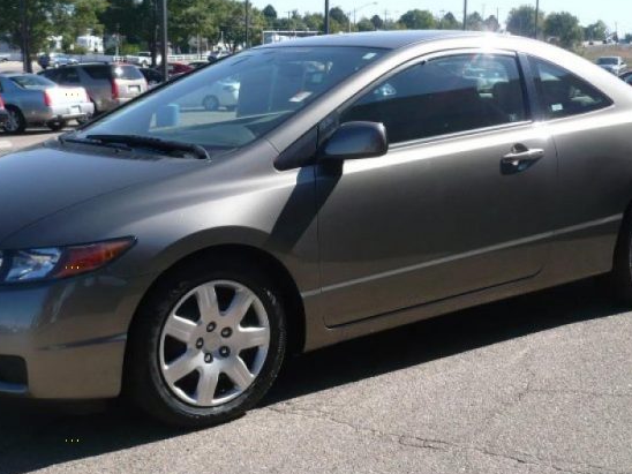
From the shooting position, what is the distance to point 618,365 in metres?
4.83

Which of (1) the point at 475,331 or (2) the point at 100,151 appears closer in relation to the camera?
(2) the point at 100,151

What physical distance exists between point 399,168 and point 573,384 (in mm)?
1310

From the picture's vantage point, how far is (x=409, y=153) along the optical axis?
4567 millimetres

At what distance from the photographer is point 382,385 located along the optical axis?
14.9 ft

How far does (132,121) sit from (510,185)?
2.01 metres

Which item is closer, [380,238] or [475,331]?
[380,238]

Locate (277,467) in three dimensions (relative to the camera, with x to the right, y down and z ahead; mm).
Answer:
(-147, 875, 3646)

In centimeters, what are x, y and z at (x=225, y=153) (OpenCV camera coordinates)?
(-40, -37, 419)

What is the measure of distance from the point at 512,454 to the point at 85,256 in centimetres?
183

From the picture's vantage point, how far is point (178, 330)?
386 centimetres

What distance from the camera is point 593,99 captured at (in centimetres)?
546

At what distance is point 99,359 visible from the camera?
3.67m

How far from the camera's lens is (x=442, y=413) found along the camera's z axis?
4.19 metres

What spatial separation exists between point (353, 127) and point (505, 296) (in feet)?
4.62

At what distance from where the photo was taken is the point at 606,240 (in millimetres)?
5409

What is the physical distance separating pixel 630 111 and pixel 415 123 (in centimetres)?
164

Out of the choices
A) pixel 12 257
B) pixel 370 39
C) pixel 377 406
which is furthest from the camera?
pixel 370 39

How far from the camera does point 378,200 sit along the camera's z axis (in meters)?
4.41

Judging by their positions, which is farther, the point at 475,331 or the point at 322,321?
the point at 475,331

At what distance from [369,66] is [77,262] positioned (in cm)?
179

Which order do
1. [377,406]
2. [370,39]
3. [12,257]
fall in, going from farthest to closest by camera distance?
[370,39] → [377,406] → [12,257]

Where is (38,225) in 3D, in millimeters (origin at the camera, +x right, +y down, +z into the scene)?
(-1082, -45, 3700)
